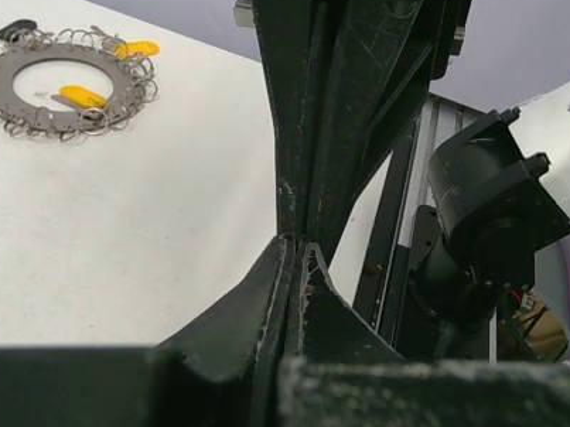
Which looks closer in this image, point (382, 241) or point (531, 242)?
point (531, 242)

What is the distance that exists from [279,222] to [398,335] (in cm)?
26.3

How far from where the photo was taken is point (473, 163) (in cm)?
33.1

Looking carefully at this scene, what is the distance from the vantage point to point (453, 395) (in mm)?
32

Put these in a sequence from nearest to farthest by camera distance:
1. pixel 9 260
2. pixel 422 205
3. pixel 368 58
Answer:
pixel 368 58, pixel 9 260, pixel 422 205

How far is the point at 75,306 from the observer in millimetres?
362

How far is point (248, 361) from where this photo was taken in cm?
7.2

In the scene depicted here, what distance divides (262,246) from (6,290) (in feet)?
0.57

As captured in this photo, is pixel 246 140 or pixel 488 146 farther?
pixel 246 140

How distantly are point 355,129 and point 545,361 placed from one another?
0.35 metres

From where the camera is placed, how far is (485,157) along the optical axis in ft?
1.07

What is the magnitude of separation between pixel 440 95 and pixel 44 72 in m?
0.42

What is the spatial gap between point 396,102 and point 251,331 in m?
0.10

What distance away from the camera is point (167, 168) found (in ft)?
1.54

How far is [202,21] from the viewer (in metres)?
0.66

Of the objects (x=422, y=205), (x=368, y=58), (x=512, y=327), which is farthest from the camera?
(x=422, y=205)

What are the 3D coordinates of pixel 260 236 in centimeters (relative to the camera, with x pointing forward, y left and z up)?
(43.8, 1.8, -1.8)

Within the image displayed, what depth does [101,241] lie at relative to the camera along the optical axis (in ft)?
1.32

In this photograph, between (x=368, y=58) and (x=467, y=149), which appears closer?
(x=368, y=58)

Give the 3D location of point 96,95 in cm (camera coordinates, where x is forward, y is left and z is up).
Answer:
(50.4, 16.9, 10.7)

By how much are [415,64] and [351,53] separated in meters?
0.02

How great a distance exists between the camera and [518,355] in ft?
1.36

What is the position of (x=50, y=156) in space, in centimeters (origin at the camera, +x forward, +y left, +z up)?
(44.9, 18.6, 4.6)
